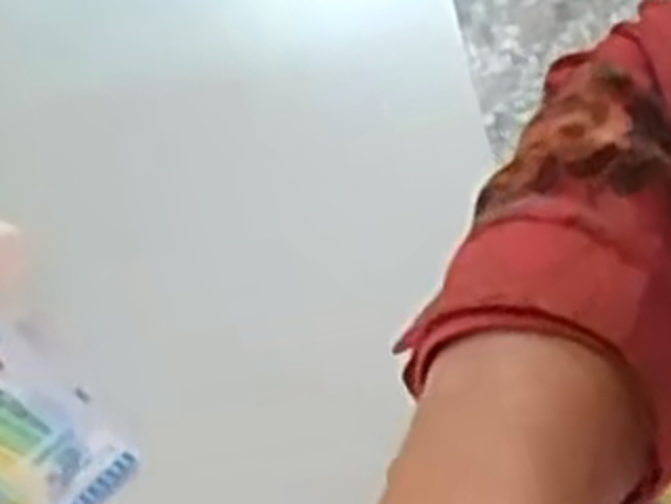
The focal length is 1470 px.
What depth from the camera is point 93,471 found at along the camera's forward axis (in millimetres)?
545

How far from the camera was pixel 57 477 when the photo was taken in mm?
542

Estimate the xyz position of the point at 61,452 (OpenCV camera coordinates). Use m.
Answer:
(-0.099, 0.073, 0.547)

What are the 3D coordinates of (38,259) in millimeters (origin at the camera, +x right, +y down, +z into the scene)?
(-120, 3, 609)

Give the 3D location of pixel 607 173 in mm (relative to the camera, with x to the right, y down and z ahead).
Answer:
(65, -19, 346)

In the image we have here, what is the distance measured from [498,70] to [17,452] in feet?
4.814

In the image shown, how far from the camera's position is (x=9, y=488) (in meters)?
0.537

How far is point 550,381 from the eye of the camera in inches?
12.01

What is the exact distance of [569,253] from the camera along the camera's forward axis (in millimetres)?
333

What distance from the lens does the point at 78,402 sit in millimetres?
561

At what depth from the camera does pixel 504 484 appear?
0.928 ft

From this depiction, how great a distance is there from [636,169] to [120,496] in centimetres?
26.5

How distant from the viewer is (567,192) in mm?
345

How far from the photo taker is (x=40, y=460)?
1.786 feet

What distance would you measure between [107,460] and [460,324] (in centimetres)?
24.9
